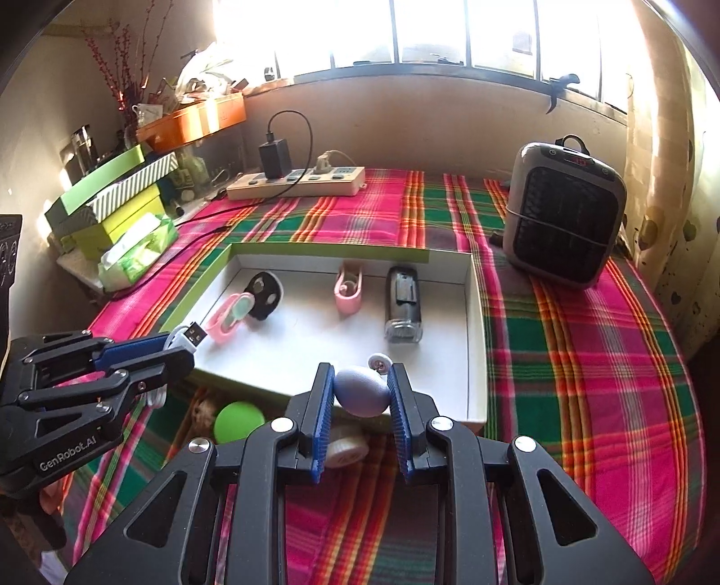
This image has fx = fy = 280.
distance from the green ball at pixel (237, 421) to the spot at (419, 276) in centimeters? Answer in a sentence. The spot at (419, 276) lies at a distance from the green ball at pixel (237, 421) of about 18.8 cm.
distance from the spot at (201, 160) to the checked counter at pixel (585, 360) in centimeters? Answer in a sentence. The checked counter at pixel (585, 360) lies at a distance from the spot at (201, 160) of about 71.1 cm.
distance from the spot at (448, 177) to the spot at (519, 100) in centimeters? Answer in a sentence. The spot at (519, 100) lies at a distance from the spot at (448, 177) of about 22.3 cm.
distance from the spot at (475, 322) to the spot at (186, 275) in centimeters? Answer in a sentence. The spot at (186, 275) lies at a distance from the spot at (475, 322) of about 32.3 cm.
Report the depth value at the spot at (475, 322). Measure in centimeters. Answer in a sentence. The scene depth at the spot at (475, 322) is 18.6 cm.
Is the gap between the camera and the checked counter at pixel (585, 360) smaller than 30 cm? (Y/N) Y.
